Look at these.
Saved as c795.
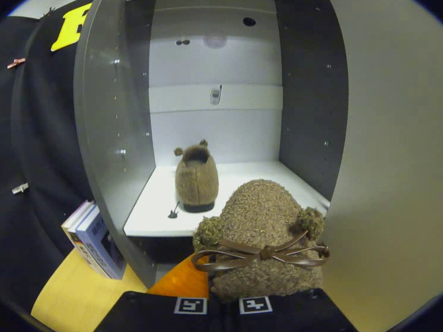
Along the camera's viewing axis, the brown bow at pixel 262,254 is 9.2 centimetres out.
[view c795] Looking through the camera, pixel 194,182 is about 27.7 centimetres away.
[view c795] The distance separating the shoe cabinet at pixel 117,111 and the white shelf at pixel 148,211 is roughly 19.3 centimetres.
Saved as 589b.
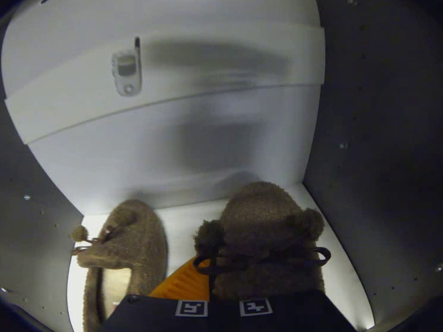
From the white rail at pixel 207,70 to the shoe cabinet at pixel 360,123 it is 13.2 centimetres.
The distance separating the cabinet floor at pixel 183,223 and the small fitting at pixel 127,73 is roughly 20.4 centimetres.
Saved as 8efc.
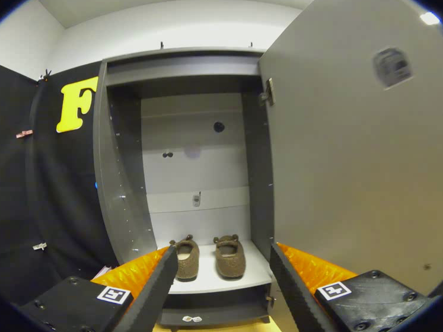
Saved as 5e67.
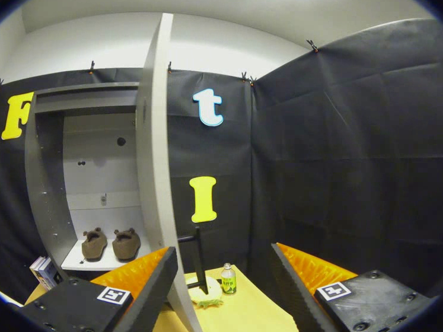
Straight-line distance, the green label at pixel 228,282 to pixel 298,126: 91.8 centimetres.
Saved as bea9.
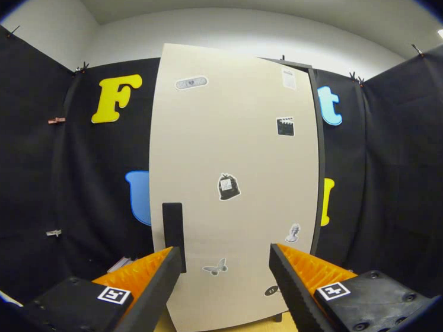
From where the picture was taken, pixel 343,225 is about 93.4 centimetres away.
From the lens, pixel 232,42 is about 104.5 centimetres away.
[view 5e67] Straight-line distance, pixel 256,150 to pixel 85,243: 118.8 centimetres.
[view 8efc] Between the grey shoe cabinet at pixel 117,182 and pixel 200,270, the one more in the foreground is the grey shoe cabinet at pixel 117,182.
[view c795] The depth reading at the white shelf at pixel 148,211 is 30.0 centimetres.
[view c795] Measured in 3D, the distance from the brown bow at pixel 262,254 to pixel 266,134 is 45.9 centimetres.
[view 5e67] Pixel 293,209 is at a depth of 101.2 centimetres.
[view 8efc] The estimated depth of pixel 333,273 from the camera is 8.2 centimetres.
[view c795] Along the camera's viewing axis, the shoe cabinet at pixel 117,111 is 26.2 centimetres out.
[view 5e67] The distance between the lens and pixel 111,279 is 8.3 centimetres.
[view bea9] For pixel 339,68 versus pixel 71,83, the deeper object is pixel 339,68.
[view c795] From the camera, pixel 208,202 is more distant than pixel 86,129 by 12.4 centimetres.
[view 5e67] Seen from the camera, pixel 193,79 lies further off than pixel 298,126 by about 20.9 centimetres.
